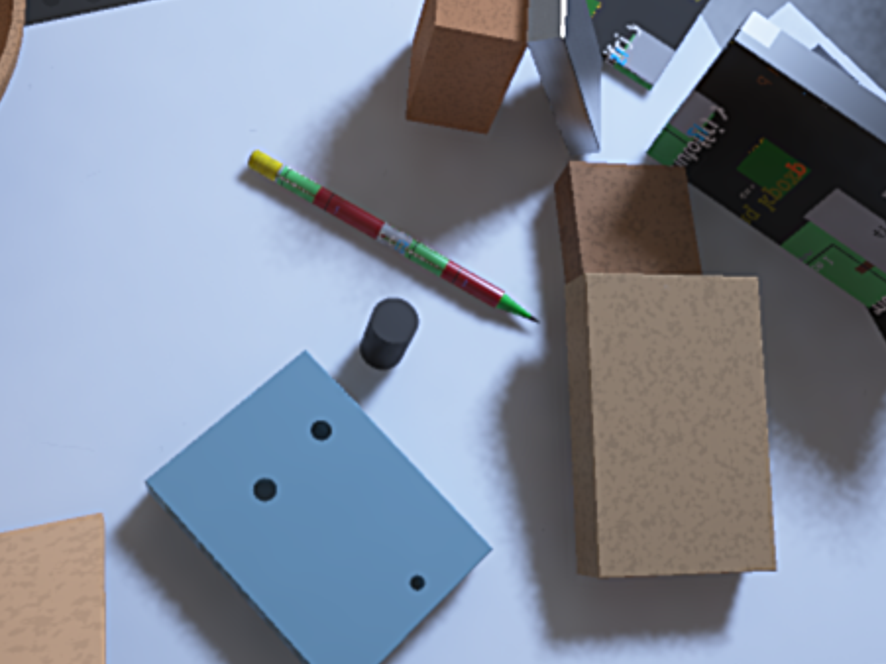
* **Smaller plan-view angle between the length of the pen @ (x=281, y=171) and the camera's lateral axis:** 27°
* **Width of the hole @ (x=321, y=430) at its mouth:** 0.8 cm
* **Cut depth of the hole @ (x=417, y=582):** 0.8 cm
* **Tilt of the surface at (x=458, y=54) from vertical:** 0°
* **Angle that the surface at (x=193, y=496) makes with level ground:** 0°
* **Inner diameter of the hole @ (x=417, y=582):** 0.5 cm
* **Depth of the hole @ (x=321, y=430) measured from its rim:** 1.1 cm
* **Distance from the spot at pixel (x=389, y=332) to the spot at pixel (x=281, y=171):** 8.6 cm
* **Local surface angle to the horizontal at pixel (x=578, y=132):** 90°
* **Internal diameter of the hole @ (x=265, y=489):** 0.8 cm
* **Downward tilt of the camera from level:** 65°
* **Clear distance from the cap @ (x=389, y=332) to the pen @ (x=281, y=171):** 2.9 cm
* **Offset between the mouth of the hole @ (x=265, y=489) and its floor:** 0.7 cm
